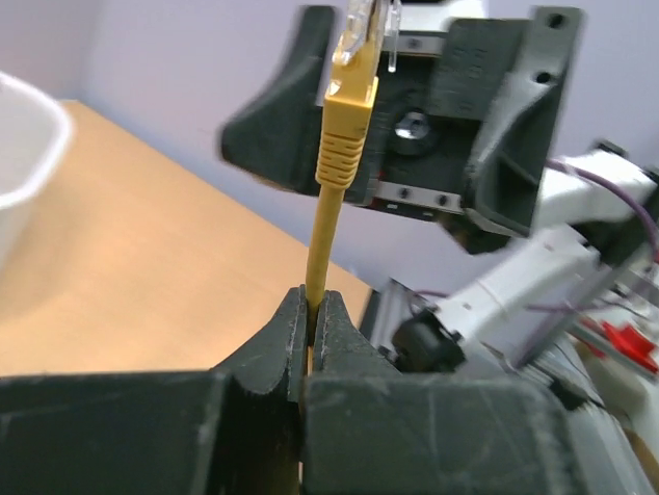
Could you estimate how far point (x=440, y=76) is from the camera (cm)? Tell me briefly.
Maybe 19.5 centimeters.

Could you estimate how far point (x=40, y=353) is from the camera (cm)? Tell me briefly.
Maybe 38.2 centimeters.

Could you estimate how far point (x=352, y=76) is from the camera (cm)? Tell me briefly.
Maybe 7.4 centimeters.

